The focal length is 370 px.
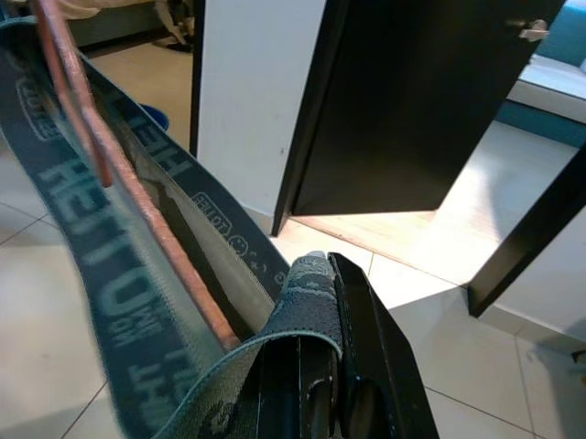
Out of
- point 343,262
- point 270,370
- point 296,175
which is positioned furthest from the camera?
point 296,175

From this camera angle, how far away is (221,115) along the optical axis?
113.1 centimetres

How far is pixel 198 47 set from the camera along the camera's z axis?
40.24 inches

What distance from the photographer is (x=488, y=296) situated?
1.149 meters

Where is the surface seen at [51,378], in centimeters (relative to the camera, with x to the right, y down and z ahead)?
(-57.9, 39.2, 87.9)

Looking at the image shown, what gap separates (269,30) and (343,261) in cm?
98.6

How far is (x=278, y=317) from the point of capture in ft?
0.233

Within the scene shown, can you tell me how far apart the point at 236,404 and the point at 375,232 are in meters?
1.381

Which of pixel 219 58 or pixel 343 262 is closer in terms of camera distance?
pixel 343 262

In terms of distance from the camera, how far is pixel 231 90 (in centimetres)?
107.3

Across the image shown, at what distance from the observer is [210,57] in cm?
103.2

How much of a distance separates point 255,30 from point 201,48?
6.61 inches

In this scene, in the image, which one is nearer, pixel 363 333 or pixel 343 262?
pixel 363 333

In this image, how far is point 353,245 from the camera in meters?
1.342

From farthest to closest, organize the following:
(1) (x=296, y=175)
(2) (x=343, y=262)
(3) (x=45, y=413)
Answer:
(1) (x=296, y=175), (3) (x=45, y=413), (2) (x=343, y=262)

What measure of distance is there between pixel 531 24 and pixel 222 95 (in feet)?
3.129

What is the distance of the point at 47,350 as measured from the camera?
911mm

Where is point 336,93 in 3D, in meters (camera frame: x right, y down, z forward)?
(0.126, -0.356, 1.081)

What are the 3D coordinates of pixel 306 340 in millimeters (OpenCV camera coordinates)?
(2, 24, 71)

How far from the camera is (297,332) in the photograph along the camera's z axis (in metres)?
0.065

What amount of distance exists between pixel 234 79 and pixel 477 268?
108.6 centimetres

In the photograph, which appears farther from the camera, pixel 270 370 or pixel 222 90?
pixel 222 90

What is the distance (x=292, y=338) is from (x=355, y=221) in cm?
138.6
